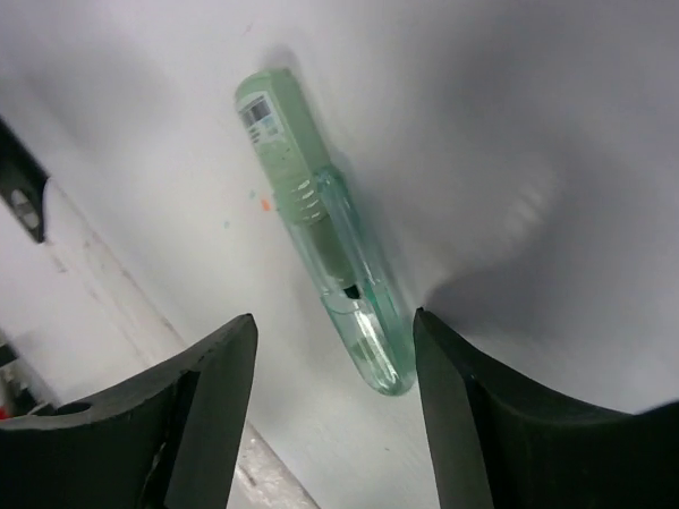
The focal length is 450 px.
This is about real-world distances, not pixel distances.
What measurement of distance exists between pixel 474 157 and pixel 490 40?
28 mm

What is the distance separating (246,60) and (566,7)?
100 mm

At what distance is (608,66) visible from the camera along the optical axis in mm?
91

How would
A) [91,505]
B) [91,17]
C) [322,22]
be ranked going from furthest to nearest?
[91,17] → [322,22] → [91,505]

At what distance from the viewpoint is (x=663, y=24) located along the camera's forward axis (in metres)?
0.08

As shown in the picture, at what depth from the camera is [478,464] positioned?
7.6 cm

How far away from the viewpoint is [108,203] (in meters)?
0.27

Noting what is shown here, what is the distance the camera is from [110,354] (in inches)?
15.37

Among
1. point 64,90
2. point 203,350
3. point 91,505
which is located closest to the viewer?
point 91,505

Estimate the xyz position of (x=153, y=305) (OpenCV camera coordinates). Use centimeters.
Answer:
(-11.8, 3.3, 28.7)

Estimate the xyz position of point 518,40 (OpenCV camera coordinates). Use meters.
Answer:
(0.040, -0.048, 0.099)

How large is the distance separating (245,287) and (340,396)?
0.219ft

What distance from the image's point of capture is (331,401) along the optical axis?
208 millimetres

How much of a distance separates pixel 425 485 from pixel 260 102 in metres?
0.17

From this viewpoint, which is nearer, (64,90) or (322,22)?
(322,22)

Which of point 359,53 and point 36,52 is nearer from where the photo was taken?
point 359,53

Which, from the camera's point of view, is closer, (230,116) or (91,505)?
(91,505)

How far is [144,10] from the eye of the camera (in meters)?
0.17

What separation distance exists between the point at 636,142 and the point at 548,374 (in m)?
0.07

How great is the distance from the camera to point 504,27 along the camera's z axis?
0.328 ft

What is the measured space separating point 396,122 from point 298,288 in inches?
3.36

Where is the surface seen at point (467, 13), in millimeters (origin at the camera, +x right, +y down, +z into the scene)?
(30, -56, 104)

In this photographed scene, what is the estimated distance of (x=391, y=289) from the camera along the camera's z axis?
155mm
